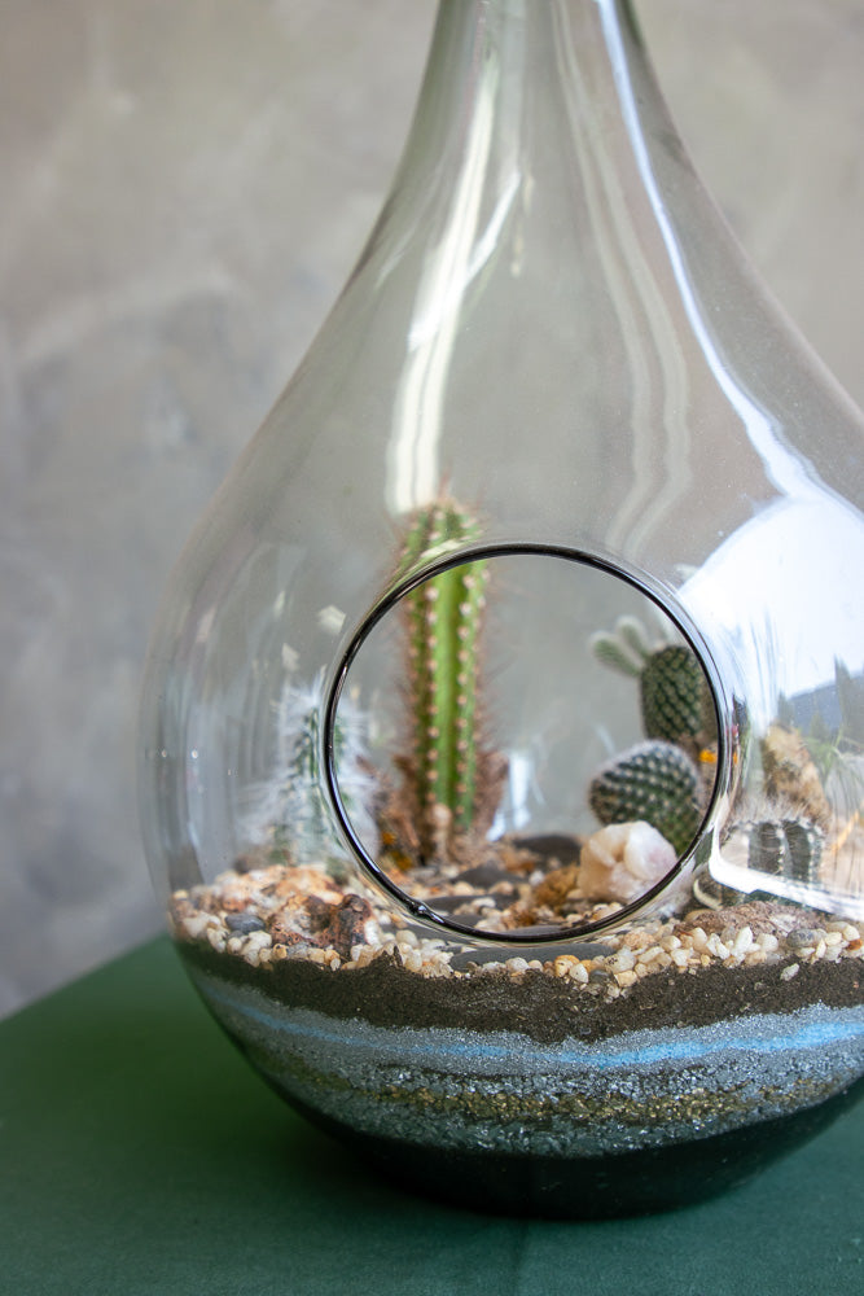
The distance from the camera to the circular opening in glass at 523,744 exceeds that to point 473,335 by 90 mm.
In camera coordinates, point 419,424 has a depth of 317 mm.
Between the circular opening in glass at 523,744 and point 419,424, the distance is 115 mm.
Relative to the camera, point 312,516 sits at a depth of 317 mm.
Straight-line distance, point 840,530 to point 312,516: 90 mm.
From the viewpoint of this photo, point 840,530 is 308 mm away.
